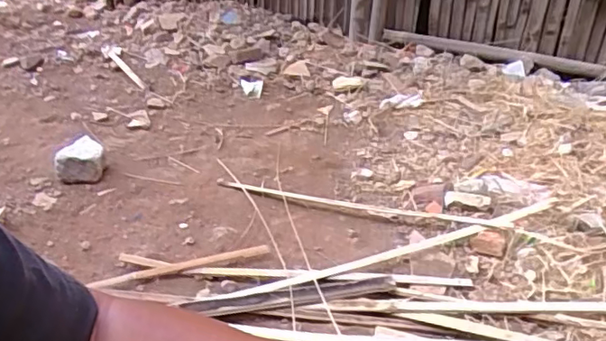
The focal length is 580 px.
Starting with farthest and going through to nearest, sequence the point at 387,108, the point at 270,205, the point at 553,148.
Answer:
the point at 387,108 > the point at 553,148 > the point at 270,205

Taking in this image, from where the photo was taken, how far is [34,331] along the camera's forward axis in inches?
11.34

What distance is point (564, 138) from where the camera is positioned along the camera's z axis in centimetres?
150.6

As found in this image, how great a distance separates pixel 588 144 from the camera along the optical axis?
1.469 metres

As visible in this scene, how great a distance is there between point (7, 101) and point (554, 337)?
5.078ft

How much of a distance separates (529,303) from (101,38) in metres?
1.760

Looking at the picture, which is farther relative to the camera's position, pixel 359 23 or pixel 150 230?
pixel 359 23

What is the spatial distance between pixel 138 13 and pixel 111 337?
7.029 feet

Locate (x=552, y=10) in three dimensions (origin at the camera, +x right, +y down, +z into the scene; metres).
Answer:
(0.791, -0.508, 1.832)

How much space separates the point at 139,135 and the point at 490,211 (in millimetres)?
927

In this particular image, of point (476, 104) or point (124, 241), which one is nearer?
point (124, 241)

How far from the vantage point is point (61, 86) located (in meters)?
1.823

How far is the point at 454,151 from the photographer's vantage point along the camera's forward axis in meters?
1.495

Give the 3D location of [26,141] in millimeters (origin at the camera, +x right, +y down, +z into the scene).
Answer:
(-716, -76, 1496)

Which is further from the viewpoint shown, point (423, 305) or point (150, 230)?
point (150, 230)

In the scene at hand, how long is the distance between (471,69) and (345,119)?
504 mm

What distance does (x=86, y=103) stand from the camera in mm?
1724

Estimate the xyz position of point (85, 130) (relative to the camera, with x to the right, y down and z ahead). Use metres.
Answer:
(-0.603, -0.111, 1.600)

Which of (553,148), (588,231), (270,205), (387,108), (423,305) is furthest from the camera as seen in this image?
(387,108)

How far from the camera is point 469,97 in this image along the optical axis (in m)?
1.728

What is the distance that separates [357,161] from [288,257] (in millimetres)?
410

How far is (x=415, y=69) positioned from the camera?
73.26 inches

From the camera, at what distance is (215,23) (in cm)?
222.9
